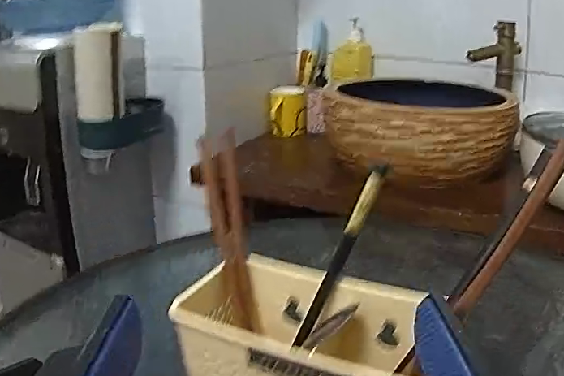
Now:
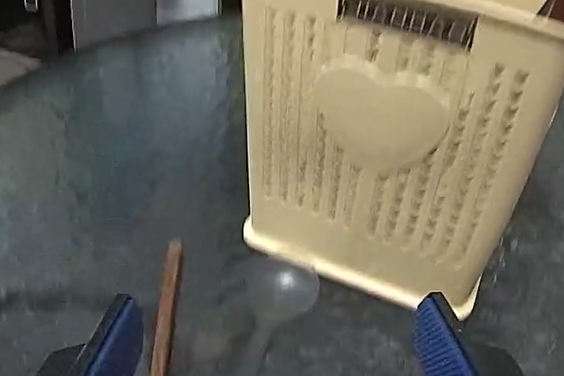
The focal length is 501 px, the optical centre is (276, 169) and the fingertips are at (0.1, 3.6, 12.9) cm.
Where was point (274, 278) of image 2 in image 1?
out of view
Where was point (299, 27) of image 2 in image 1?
[223, 365]
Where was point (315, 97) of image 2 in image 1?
out of view
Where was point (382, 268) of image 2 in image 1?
out of view
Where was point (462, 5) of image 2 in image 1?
[338, 369]
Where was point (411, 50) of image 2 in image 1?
out of view
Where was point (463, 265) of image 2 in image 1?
out of view
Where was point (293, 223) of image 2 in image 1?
out of view
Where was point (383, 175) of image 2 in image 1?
out of view
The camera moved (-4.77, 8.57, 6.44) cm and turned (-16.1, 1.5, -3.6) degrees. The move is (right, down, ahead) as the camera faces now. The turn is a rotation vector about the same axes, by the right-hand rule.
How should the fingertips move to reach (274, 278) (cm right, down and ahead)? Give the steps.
Match in image 1: out of view, so can't triangulate
Depth ≈ 26.1 cm
Right of the camera = (x - centre x) × depth / focal length = (274 - 276) × 26.1 / 501 = -0.1 cm
Down from the camera = (y - centre y) × depth / focal length = (278 - 169) × 26.1 / 501 = 5.7 cm
Offset = (right, down, depth) - fingertips = (-0.1, 5.7, 26.1) - (0.1, 3.6, 12.9) = (-0.2, 2.1, 13.2) cm
If I closed now, would that point be between the fingertips? no
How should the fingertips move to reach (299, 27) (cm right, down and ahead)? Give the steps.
Match in image 1: (223, 365)
Lens distortion: too large to triangulate
Depth ≈ 19.7 cm
Right of the camera ≈ 1.0 cm
Down from the camera ≈ -5.8 cm
Offset = (right, down, depth) - fingertips = (1.0, -5.8, 19.7) - (0.1, 3.6, 12.9) = (0.9, -9.4, 6.8) cm
If I closed now, would that point be between the fingertips? no
